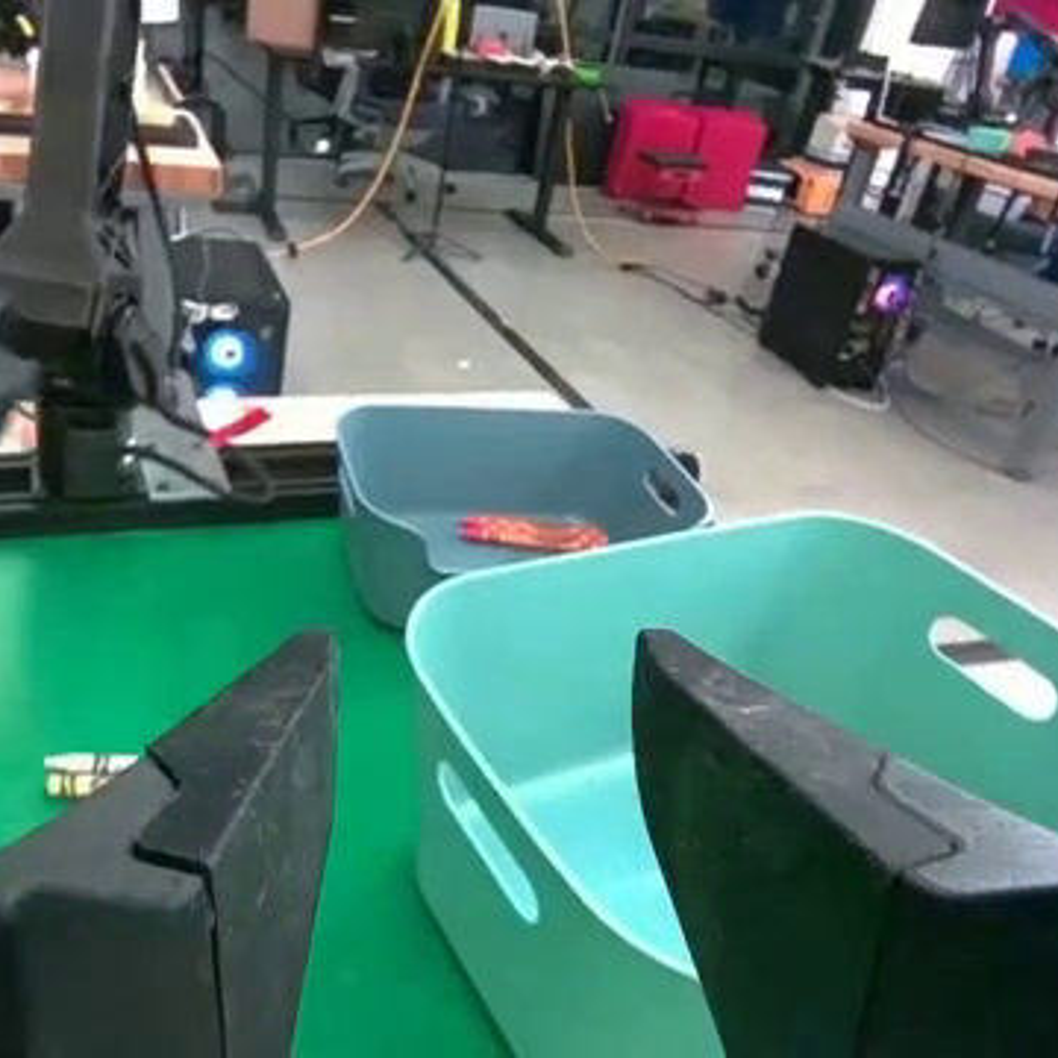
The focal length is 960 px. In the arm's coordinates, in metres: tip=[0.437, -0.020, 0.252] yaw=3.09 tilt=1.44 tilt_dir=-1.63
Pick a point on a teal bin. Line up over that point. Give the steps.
Teal bin: at (833, 639)
Where the gripper would land: below the picture
Offset right in the picture ≈ 0.218 m
Offset up in the picture ≈ 0.308 m
Picture right, in the arm's axes = (cos(yaw), sin(yaw)) = (cos(3.09), sin(3.09)) = (-0.999, 0.052)
Picture up, in the arm's axes = (-sin(yaw), cos(yaw)) = (-0.052, -0.999)
Move = offset right · picture right + offset up · picture up = 0.218 · (-0.999, 0.052) + 0.308 · (-0.052, -0.999) = (-0.234, -0.296) m
New position = tip + move = (0.437, -0.020) + (-0.234, -0.296) = (0.203, -0.316) m
Distance to move = √((-0.234)² + (-0.296)²) = 0.377 m
Lined up before the move (within 0.02 m)? 0.377 ≥ 0.02, so no
